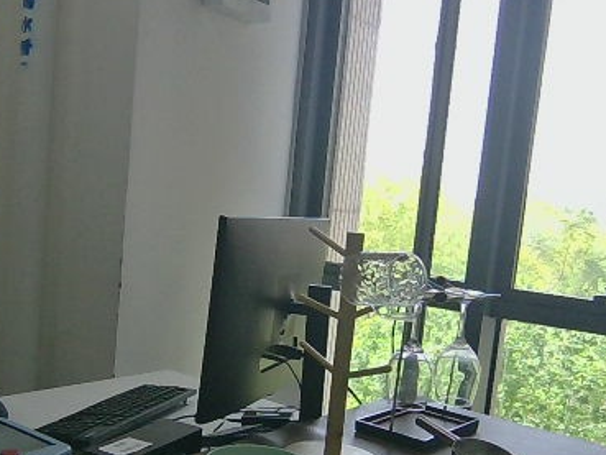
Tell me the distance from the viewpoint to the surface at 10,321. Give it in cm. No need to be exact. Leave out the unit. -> 263
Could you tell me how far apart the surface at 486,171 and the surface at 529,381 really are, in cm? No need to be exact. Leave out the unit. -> 78
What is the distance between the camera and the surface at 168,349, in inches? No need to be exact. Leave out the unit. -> 108
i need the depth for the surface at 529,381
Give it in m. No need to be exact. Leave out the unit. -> 2.81
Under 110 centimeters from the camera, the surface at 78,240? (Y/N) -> N
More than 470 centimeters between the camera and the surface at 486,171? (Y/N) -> N
